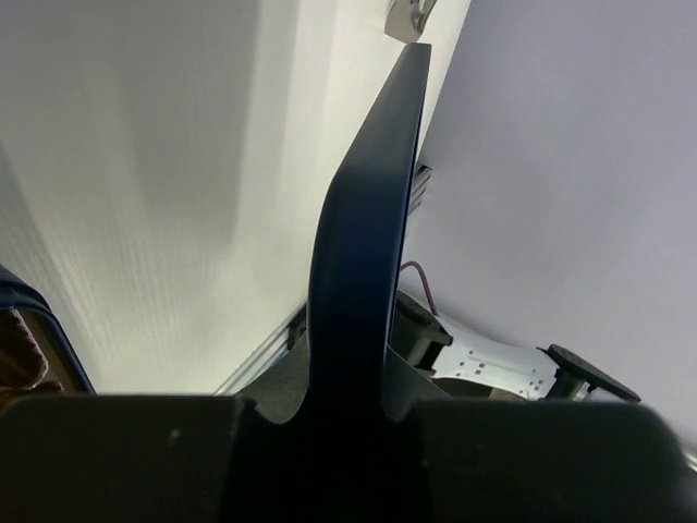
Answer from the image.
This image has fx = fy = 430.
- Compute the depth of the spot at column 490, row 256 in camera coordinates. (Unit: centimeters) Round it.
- 78 cm
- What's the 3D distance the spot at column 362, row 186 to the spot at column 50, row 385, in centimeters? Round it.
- 13 cm
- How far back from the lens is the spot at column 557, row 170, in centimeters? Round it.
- 64 cm
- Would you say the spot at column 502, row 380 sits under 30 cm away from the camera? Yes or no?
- No
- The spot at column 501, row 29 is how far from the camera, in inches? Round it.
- 23 in
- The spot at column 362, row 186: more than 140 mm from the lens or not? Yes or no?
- No
